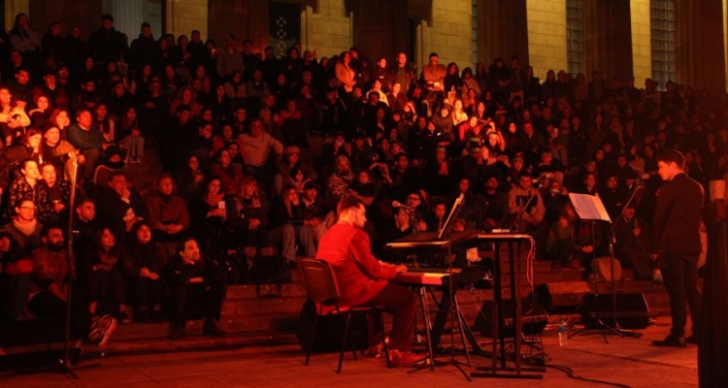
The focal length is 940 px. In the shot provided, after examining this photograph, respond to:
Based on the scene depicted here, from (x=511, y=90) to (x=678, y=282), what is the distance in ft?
44.9

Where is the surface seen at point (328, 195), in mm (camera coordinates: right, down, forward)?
(-587, 24, 15531)

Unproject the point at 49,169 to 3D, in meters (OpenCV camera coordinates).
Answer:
(-4.32, -0.34, 12.85)

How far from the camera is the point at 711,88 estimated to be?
33375mm

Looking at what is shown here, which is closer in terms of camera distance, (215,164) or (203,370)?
(203,370)

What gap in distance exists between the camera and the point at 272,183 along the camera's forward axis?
1590 centimetres

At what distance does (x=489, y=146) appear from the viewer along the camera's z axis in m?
19.6

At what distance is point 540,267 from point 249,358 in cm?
697

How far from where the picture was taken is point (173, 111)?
17.0m

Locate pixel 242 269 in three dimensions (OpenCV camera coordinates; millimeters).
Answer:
(-1713, 1058, 13172)

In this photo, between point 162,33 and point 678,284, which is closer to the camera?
point 678,284

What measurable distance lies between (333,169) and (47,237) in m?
6.60

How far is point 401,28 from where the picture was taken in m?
26.6

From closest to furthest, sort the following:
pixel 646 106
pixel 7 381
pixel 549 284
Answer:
pixel 7 381
pixel 549 284
pixel 646 106

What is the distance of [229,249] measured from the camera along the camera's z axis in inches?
518

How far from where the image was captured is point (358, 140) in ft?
58.6

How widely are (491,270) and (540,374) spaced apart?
5.63 m

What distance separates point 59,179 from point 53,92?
11.7 feet

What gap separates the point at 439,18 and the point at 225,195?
21485 millimetres

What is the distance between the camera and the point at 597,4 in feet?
104

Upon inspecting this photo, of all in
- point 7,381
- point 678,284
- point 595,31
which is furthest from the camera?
point 595,31

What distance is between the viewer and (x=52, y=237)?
10.8 meters

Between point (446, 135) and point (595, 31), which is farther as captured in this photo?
point (595, 31)
